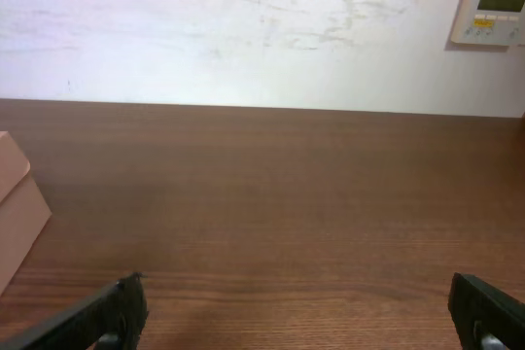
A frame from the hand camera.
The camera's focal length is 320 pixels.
- What lateral offset separates the box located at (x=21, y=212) from the gripper's fingertips?
- 258 mm to the left
- In the direction the gripper is pointing, how far off is the box?
- ~174 mm
